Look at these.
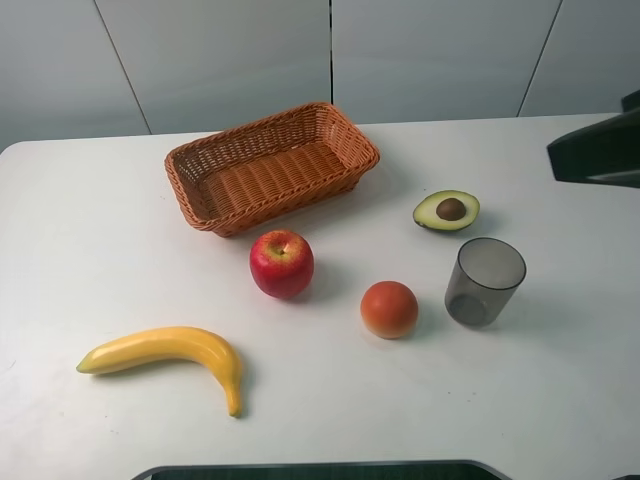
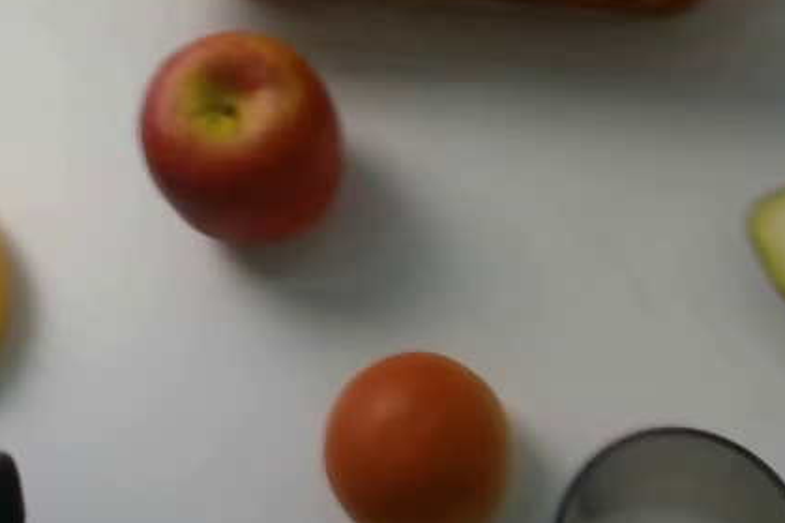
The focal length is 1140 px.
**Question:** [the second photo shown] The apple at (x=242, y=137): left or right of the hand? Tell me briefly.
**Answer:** The apple at (x=242, y=137) lies to the gripper's left.

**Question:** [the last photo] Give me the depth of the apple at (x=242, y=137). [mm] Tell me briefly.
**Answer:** The apple at (x=242, y=137) sits 405 mm from the camera.

